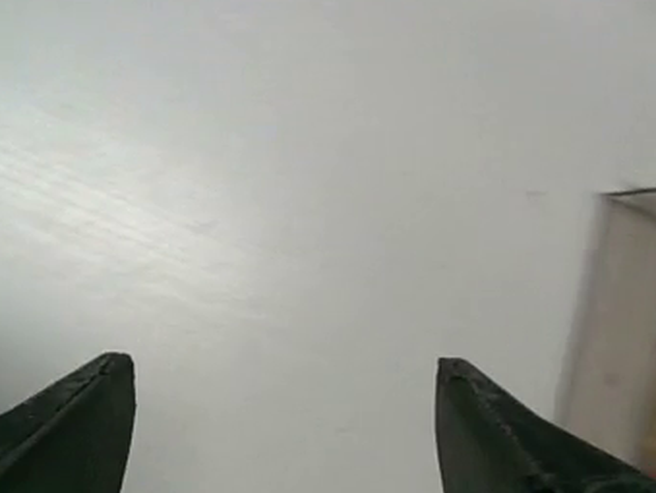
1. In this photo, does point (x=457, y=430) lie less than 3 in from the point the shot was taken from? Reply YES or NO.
NO
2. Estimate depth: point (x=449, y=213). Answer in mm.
About 408 mm.
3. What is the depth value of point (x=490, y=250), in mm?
421 mm.
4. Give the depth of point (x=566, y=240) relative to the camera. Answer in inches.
The camera is 17.5 in from point (x=566, y=240).
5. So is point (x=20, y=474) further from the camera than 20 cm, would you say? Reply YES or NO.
NO
